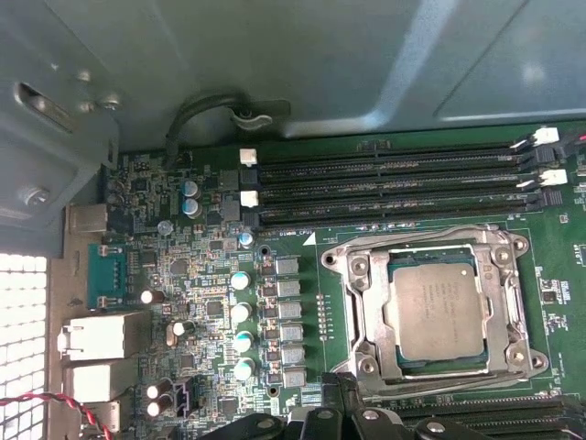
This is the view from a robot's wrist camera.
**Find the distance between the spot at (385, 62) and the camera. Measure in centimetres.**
About 13.6 cm.

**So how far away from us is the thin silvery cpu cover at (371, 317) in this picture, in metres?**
0.170 m, roughly.

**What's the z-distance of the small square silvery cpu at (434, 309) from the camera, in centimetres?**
Roughly 16.8 cm.

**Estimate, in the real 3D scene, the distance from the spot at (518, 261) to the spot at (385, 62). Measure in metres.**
Roughly 0.118 m.

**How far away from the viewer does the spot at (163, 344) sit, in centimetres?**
Somewhere near 17.5 cm.

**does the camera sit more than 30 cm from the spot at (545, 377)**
nope

